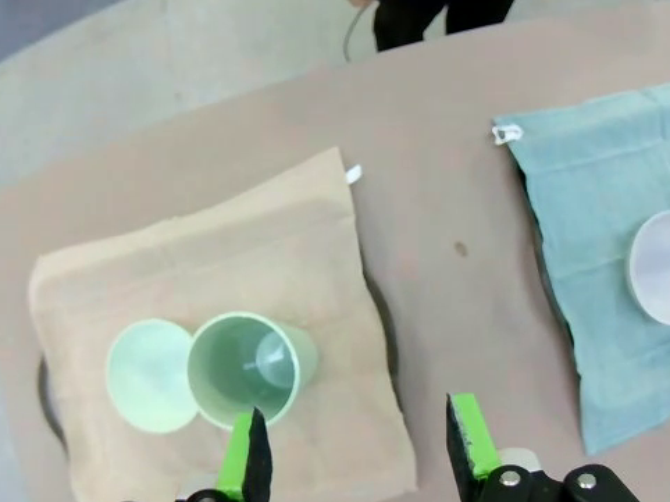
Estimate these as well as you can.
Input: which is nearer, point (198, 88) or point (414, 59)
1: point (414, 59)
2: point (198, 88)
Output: 1
